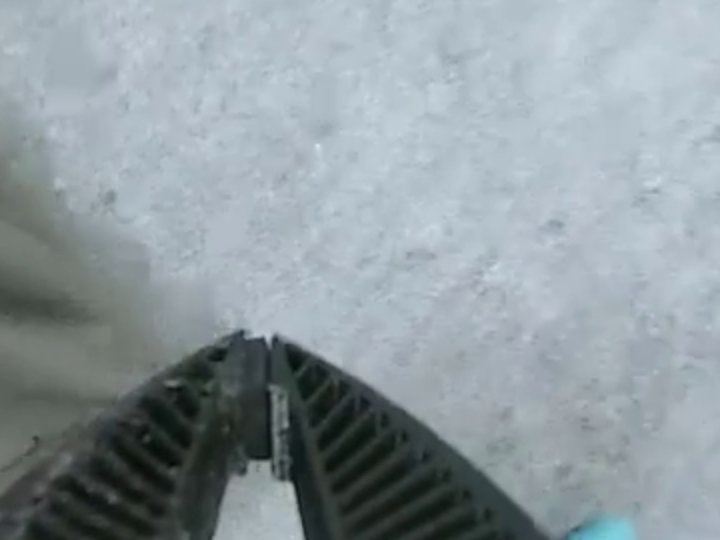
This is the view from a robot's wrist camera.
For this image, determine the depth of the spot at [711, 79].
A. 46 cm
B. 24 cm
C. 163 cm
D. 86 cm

B

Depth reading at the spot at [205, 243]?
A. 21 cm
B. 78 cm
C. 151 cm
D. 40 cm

A

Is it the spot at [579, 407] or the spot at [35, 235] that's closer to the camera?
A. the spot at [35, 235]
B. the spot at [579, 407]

A

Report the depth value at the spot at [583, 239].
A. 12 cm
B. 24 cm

B

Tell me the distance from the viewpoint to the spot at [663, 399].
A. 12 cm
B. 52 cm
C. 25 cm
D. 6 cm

C

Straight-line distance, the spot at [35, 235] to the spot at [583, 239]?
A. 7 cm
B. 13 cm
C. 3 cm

B

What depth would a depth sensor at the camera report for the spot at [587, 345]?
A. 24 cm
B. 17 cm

A

